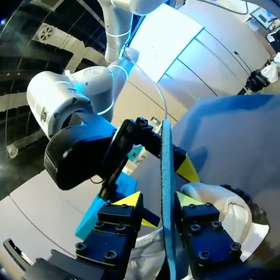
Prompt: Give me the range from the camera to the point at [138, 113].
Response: Estimated at 2.22 m.

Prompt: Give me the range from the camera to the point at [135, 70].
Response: Estimated at 1.91 m.

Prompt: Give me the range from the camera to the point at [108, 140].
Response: Estimated at 0.14 m.

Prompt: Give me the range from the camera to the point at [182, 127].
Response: Estimated at 0.70 m.

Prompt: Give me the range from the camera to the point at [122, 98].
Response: Estimated at 2.17 m.

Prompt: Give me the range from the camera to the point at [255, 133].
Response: Estimated at 0.18 m.

